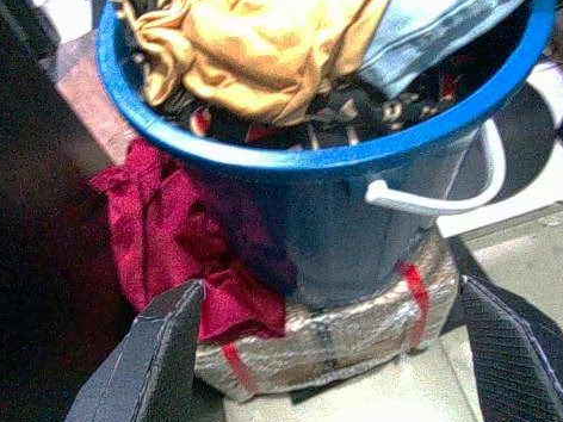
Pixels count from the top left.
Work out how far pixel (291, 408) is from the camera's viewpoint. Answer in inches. Roughly 29.7 inches.
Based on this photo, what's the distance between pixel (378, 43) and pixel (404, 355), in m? Roughly 0.578 meters.
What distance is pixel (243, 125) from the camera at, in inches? Roughly 14.8 inches.
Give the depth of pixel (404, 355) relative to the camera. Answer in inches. Roughly 30.5 inches.
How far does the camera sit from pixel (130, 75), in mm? Roughly 370 millimeters.
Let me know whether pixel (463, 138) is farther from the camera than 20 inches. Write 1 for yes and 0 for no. 0
